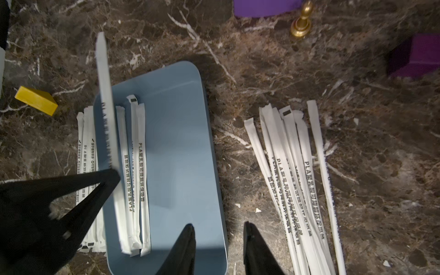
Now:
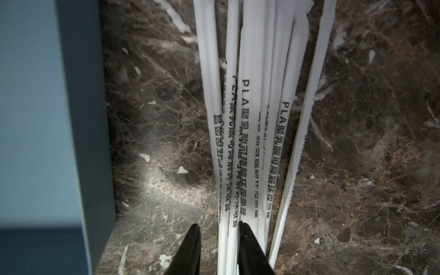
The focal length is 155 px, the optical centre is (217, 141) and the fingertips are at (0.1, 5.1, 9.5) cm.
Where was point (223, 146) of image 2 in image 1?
[276, 192]
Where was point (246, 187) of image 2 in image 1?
[296, 215]
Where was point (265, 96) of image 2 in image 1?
[291, 163]
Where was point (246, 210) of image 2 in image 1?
[302, 231]
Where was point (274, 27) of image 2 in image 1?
[286, 131]
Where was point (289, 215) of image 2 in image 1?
[344, 237]
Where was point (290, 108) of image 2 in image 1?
[311, 164]
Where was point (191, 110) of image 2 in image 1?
[255, 177]
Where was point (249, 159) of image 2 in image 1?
[293, 197]
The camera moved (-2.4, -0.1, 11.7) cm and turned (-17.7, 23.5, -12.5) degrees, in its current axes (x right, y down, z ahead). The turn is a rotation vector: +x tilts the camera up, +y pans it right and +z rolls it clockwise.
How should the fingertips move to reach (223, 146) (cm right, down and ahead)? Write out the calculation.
In image 1: (276, 192)
Lens distortion: small
Without the rotation = (276, 192) rotated by (17.7, -23.5, 12.5) degrees = (203, 144)
Shift in x = 203 - 223 = -20 px
Pixels from centre = 203 - 217 = -14 px
Depth = (focal length * move right - pixels from centre * move ahead) / shift = (155 * (-2.4) - (-14) * 11.7) / (-20) = (-372 - (-163.8)) / (-20) = -208.2 / (-20) = 10.4 cm
Right of the camera = (x - centre x) * depth / focal length = (223 - 217) * 10.4 / 155 = 0.4 cm
Down from the camera = (y - centre y) * depth / focal length = (146 - 141) * 10.4 / 155 = 0.3 cm
From the fingertips = (right, down, depth) - fingertips = (0.4, 0.3, 10.4) - (0.1, 5.1, 9.5) = (0.3, -4.8, 0.9) cm
Between the fingers? no
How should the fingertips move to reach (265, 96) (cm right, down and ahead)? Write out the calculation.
In image 1: (291, 163)
Lens distortion: small
Without the rotation = (291, 163) rotated by (17.7, -23.5, 12.5) degrees = (222, 122)
Shift in x = 222 - 265 = -43 px
Pixels from centre = 222 - 217 = 5 px
Depth = (focal length * move right - pixels from centre * move ahead) / shift = (155 * (-2.4) - 5 * 11.7) / (-43) = (-372 - 58.5) / (-43) = -430.5 / (-43) = 10.0 cm
Right of the camera ≈ 3.1 cm
Down from the camera ≈ -2.7 cm
From the fingertips = (right, down, depth) - fingertips = (3.1, -2.7, 10.0) - (0.1, 5.1, 9.5) = (3.0, -7.8, 0.5) cm
Between the fingers? no
